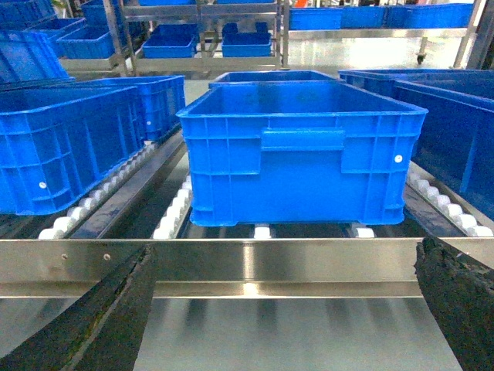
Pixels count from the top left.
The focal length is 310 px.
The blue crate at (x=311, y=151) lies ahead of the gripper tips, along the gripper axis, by 296 millimeters.
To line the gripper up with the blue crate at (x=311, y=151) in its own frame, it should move 64 millimeters to the right and 84 millimeters down.
